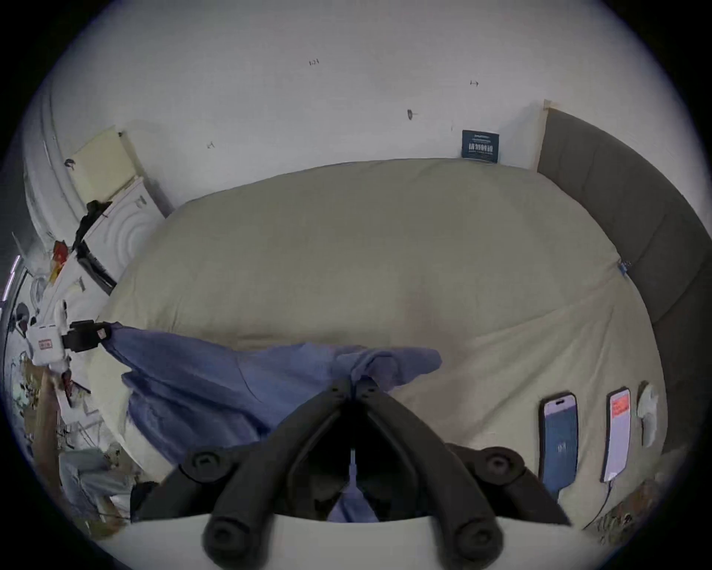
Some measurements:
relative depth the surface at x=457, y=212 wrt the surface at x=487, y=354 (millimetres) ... 204
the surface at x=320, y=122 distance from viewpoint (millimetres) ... 704
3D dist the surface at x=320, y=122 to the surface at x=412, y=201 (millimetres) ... 586
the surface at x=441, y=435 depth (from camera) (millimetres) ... 199
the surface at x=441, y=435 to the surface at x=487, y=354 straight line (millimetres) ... 126
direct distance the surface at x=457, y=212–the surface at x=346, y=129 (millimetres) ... 619
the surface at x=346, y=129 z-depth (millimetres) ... 727
